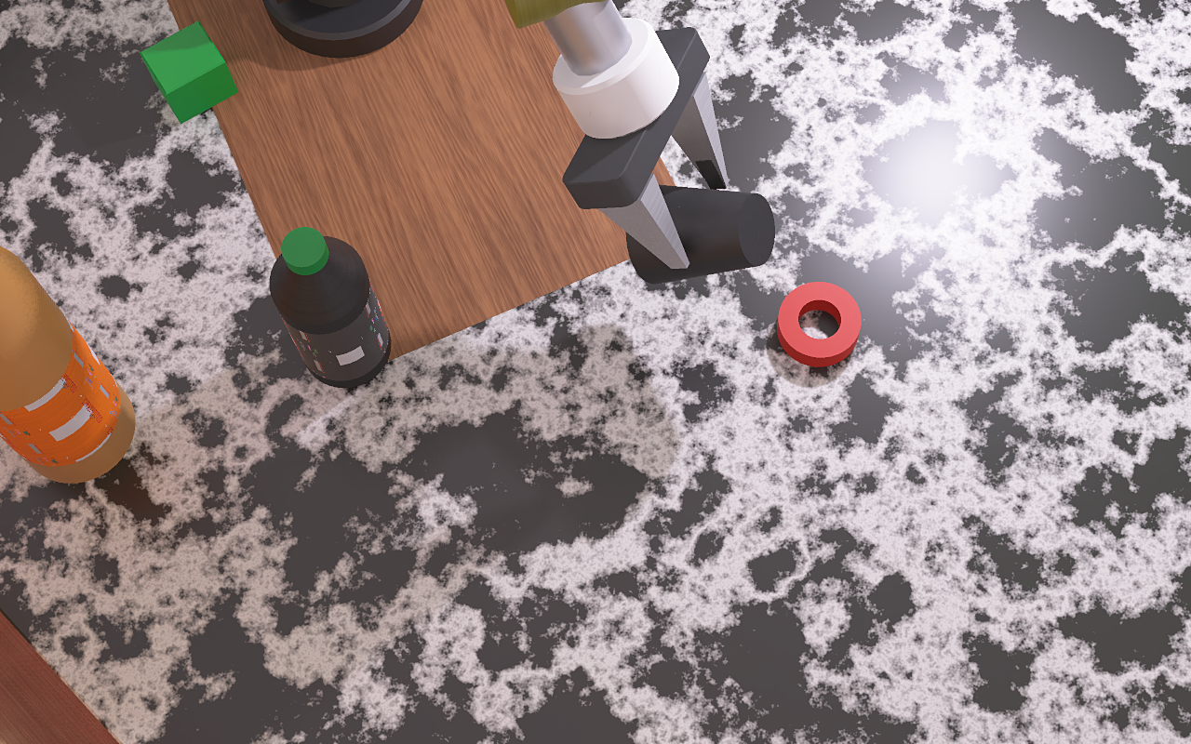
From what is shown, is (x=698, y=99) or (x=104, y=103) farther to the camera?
(x=104, y=103)

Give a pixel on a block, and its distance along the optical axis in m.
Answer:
[189, 72], 1.426 m

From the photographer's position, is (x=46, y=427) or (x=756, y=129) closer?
(x=46, y=427)

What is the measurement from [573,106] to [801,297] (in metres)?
0.279

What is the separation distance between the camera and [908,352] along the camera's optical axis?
1368mm

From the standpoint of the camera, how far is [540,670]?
4.231ft

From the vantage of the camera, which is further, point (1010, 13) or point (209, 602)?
point (1010, 13)

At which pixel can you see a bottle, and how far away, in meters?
(329, 309), 1.255 meters

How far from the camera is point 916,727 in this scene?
1265 millimetres

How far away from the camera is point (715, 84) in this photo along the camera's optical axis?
57.45 inches

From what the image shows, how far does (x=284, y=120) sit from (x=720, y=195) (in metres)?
0.401

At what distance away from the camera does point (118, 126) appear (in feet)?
4.813

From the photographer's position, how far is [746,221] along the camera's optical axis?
4.097 feet

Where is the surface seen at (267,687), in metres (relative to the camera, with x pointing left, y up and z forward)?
(0.233, -0.225, 1.293)

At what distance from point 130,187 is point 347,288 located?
288 mm

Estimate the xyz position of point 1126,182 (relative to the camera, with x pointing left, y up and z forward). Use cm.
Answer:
(-41.3, 14.7, 141.3)

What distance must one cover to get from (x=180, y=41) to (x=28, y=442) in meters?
0.359

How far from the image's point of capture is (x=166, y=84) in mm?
1422

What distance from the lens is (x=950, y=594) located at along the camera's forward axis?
129.8 cm
